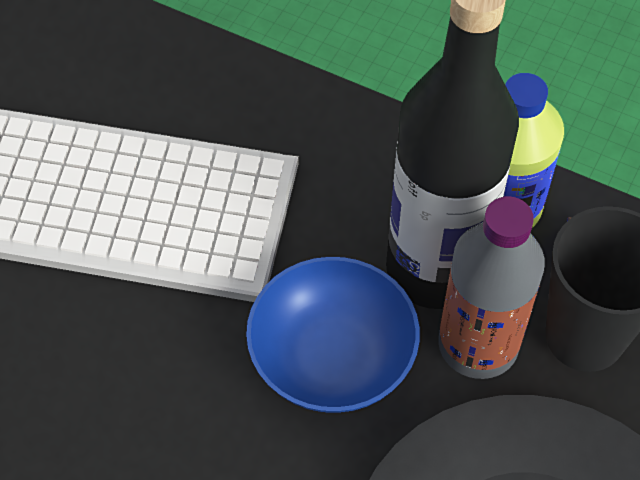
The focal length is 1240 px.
Range to the spot at (491, 264)? No need to be exact. 0.79 m.
Say which is more distant from the camera: the bottle located at (491, 291) or the keyboard located at (141, 205). The keyboard.
depth from camera for the bowl located at (333, 334)
No need to be exact. 0.91 m.
Am I right that the spot at (541, 62) is closer to the camera than the spot at (32, 301), or not? Yes or no? No.
Need the closer of the spot at (159, 265) and the spot at (413, 17) to the camera. The spot at (159, 265).
Guess how far the spot at (385, 313) is from the lens. No need to be exact. 0.91 m.
Tell me the distance between the bottle located at (491, 291) and the bowl located at (333, 334). No need to be exact. 0.16 m.
What's the z-distance of the spot at (624, 242) from the camera? No need to be exact. 0.86 m.
